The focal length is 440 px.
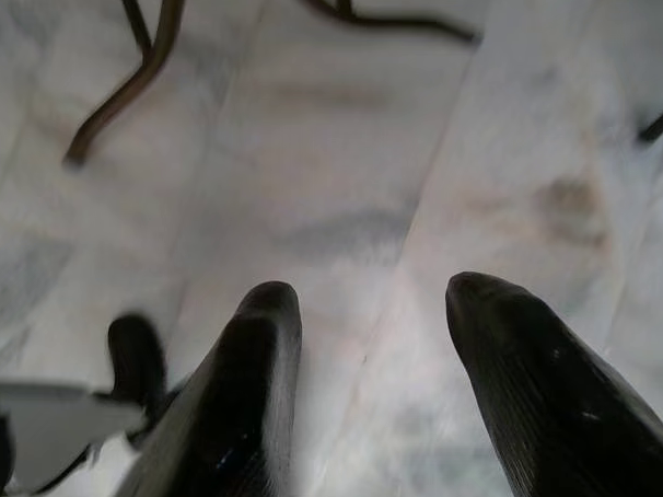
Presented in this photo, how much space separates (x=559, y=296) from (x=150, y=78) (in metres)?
0.626

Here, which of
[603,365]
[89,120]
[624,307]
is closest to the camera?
[603,365]

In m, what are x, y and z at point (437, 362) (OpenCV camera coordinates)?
(0.150, 0.163, 0.630)

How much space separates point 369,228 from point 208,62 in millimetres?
349

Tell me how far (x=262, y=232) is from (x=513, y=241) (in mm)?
368

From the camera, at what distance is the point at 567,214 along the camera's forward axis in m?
0.655

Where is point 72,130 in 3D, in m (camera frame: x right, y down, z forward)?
(-0.389, -0.176, 0.662)

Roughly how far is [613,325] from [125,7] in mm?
864

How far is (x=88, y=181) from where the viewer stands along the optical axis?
65.1 cm

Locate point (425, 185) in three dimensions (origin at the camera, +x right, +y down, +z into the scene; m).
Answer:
(0.138, -0.092, 0.653)

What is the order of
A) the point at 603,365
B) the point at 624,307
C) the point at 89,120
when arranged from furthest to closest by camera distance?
the point at 624,307, the point at 89,120, the point at 603,365

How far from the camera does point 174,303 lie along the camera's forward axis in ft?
2.072

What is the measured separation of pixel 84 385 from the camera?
0.620 metres

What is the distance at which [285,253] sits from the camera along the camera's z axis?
0.639 m

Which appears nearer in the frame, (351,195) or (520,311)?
(520,311)

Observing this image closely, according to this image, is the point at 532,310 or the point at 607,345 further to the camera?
the point at 607,345

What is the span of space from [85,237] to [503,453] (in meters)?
0.685

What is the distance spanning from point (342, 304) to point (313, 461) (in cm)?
22.0

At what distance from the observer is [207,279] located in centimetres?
63.5

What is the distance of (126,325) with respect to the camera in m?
0.610

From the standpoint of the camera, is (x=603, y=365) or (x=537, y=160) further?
(x=537, y=160)

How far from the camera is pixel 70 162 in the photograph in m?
0.657

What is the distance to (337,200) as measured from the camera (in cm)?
64.8
